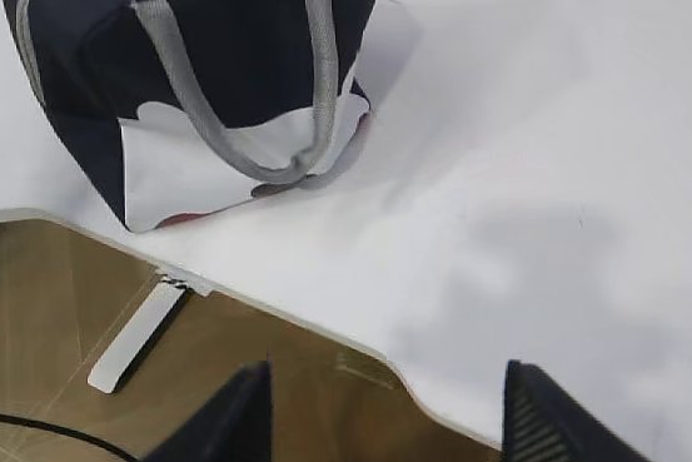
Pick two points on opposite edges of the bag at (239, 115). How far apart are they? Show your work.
Real size ~ 24.2 cm
Opposite edges: (46, 115), (363, 115)
Size in pixels = 363 - 46 = 317 px
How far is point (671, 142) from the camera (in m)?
0.514
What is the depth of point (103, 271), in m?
1.437
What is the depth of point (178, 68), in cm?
37.0
